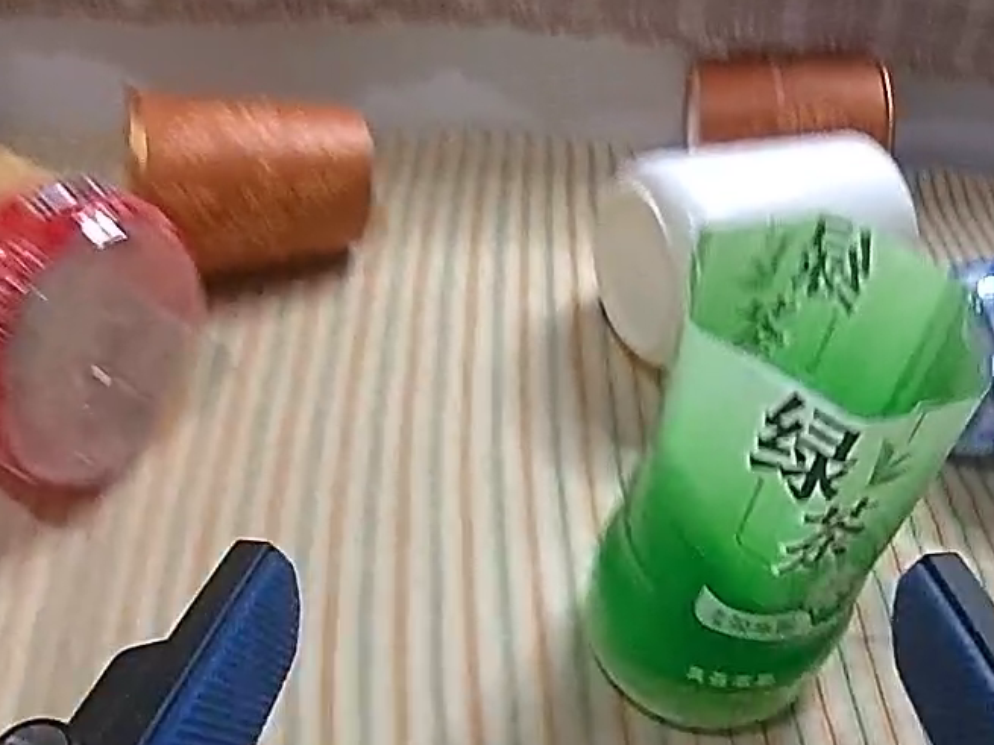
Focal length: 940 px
Query: Suppose someone stood far beyond both objects, looking straight back toward the camera. Which would be nearer to them, the green cup at (764,387) or the white smooth plastic cup at (662,202)?
Result: The white smooth plastic cup
Query: In standard image coordinates, where y grows downward, which of the green cup at (764,387) or the white smooth plastic cup at (662,202) has the larger y value?
Result: The green cup
Query: Suppose a depth-based mist overlay is applied to the picture. Which of the green cup at (764,387) or the white smooth plastic cup at (662,202) would be hidden more by the mist?
Result: The white smooth plastic cup
Query: If the robot turns its camera a little to the left, does the white smooth plastic cup at (662,202) move toward the middle of the view?
Result: No
Query: Plotting raw top-origin pixel (x, y) centers on a standard y-up chart, which point sits nearer the chart's top, the white smooth plastic cup at (662,202) or the green cup at (764,387)?
Result: The green cup
